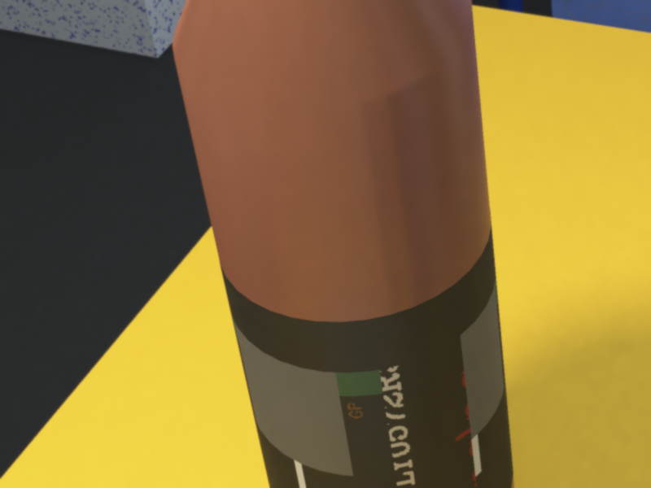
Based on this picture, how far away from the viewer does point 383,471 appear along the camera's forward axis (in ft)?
1.80

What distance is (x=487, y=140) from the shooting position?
829 millimetres

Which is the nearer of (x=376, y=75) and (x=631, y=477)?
(x=376, y=75)

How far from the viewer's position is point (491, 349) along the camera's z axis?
549mm

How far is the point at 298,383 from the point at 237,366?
0.20 meters

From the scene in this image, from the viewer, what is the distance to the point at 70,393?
75.01 inches

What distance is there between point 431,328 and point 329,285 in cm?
3.9

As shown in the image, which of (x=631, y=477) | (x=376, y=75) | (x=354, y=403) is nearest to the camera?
(x=376, y=75)

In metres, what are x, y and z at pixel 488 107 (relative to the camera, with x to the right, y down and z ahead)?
(0.082, -0.069, 0.850)

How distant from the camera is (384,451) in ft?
1.78

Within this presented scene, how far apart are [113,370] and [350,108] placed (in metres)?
0.31

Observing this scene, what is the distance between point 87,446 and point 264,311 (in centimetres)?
21.0

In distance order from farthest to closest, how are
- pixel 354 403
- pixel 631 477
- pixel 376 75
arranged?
pixel 631 477
pixel 354 403
pixel 376 75

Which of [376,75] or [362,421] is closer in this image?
[376,75]

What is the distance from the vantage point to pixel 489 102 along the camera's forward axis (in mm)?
854

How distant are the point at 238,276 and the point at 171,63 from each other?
192.3cm

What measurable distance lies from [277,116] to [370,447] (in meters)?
0.13

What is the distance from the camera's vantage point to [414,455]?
0.55 metres

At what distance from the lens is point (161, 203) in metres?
2.16

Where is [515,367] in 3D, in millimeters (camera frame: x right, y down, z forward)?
(79, 51, 704)

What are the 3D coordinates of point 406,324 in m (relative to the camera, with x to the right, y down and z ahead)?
(0.024, 0.024, 0.511)

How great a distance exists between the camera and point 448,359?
1.732 ft
